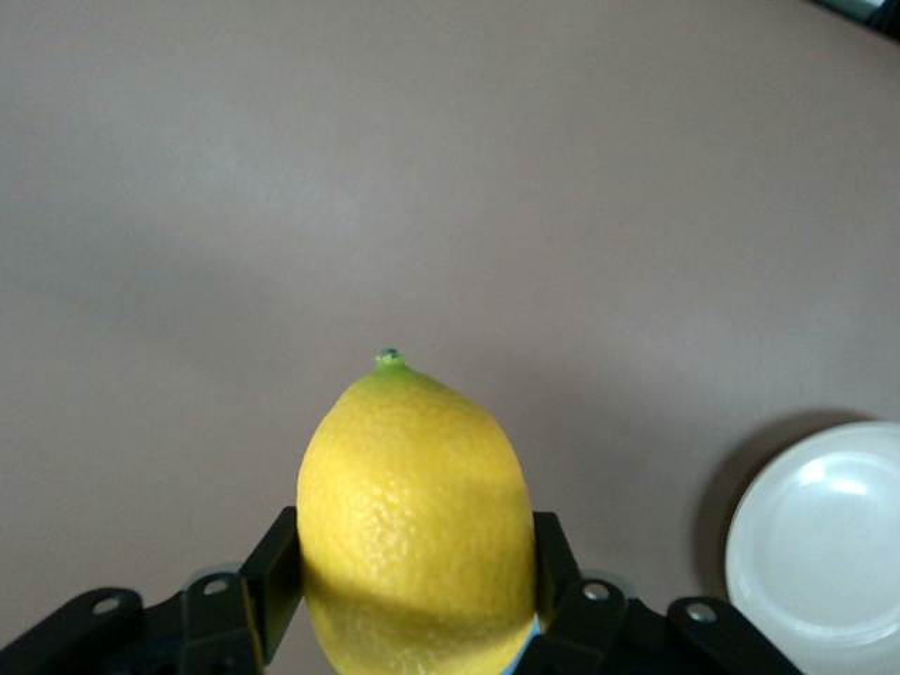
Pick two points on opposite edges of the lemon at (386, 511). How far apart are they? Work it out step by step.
Real size: about 5.7 cm
Opposite edges: (298, 511), (530, 511)
Apparent size = 530 - 298 = 232 px
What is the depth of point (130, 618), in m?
0.10
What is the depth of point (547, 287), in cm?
39.7
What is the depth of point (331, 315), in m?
0.40
